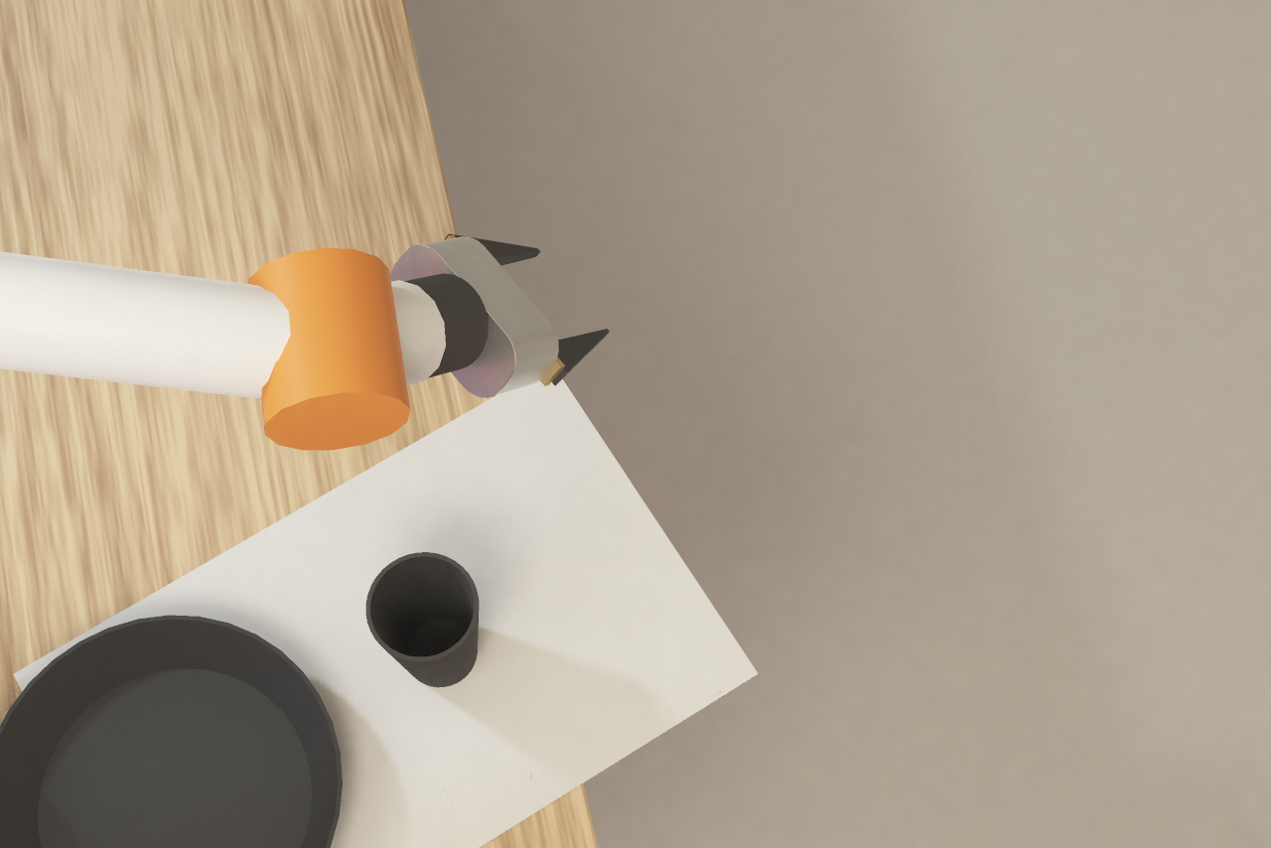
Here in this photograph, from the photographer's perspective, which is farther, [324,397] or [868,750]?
[868,750]

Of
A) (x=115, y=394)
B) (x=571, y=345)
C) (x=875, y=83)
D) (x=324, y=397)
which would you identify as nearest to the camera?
(x=324, y=397)

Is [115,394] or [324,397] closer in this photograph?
[324,397]

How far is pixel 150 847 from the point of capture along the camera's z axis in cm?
134.3

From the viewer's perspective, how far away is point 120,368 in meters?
1.082

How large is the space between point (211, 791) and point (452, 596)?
0.692 ft

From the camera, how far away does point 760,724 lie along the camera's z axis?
6.767 ft

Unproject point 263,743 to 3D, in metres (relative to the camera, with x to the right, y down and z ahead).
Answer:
(-0.255, 0.219, 1.368)

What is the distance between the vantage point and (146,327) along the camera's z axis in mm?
1074

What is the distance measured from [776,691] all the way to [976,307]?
0.495 metres

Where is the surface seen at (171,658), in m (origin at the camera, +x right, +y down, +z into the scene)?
(-0.321, 0.162, 1.381)

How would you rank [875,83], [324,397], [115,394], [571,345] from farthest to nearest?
1. [875,83]
2. [115,394]
3. [571,345]
4. [324,397]

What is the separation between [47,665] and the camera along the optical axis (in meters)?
1.347

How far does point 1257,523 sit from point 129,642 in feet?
4.167

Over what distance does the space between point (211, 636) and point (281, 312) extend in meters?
0.350

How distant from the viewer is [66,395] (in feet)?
4.819

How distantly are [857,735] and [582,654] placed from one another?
0.734m

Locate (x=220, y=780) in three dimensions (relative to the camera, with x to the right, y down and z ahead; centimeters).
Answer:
(-28.2, 24.3, 135.9)

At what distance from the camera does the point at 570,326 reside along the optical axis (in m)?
2.228

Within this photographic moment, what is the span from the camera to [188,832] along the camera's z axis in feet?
4.417

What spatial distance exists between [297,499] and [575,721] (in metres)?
0.259

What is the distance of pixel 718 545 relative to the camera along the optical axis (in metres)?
2.133

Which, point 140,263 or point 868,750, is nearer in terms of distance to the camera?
point 140,263
